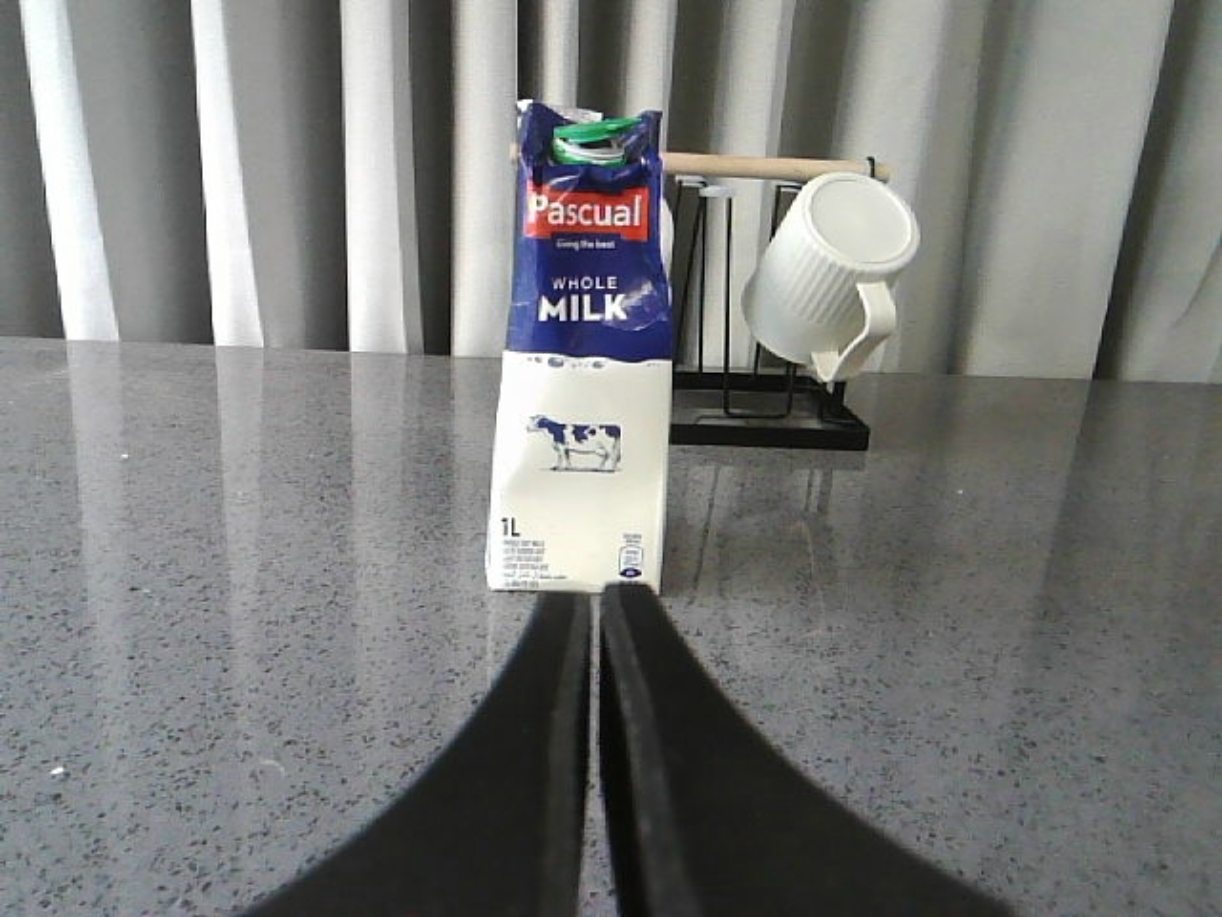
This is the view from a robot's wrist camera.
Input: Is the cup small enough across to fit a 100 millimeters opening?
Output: yes
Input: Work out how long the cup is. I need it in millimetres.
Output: 117 millimeters
